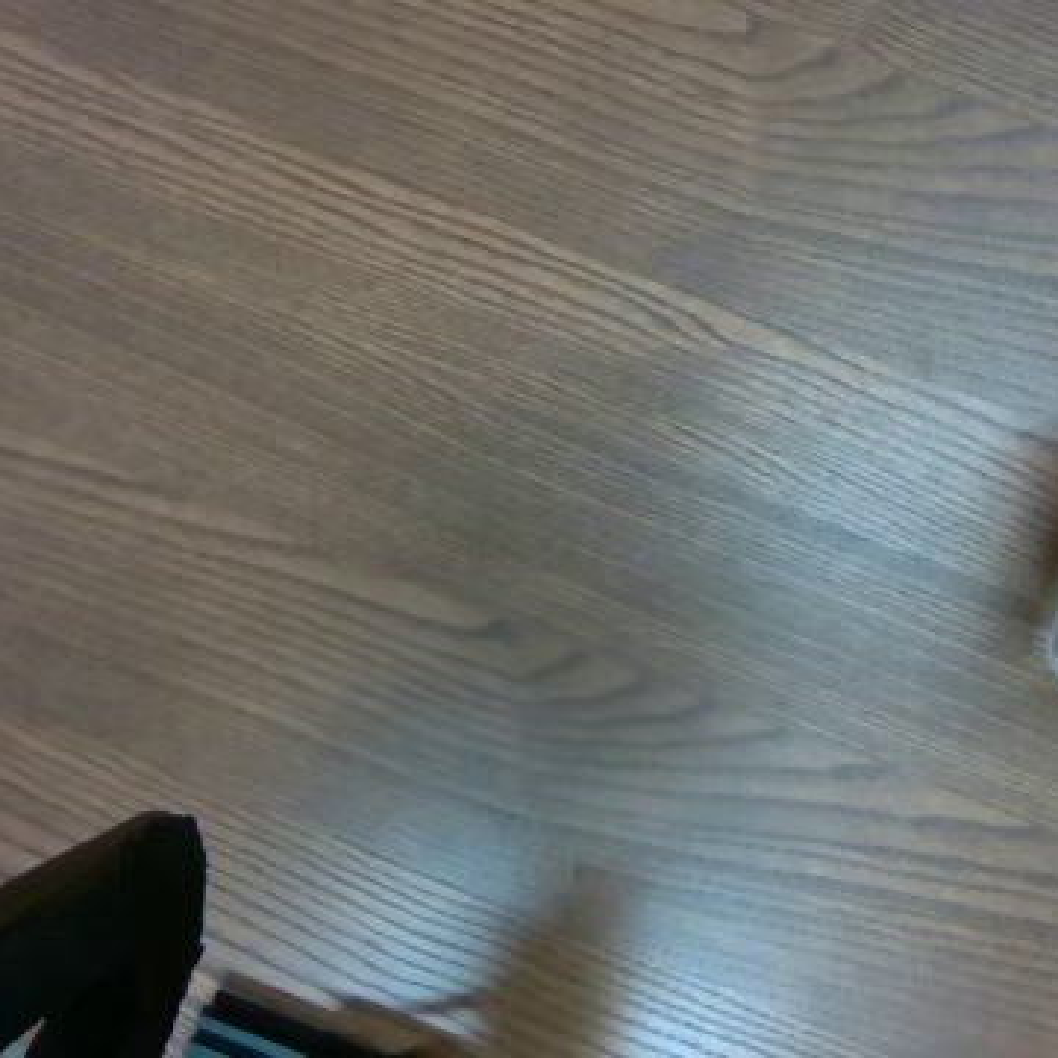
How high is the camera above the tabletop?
approx. 41.9 cm
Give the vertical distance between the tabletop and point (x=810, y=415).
approx. 0.0 cm
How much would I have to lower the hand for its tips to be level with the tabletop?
approx. 32.5 cm
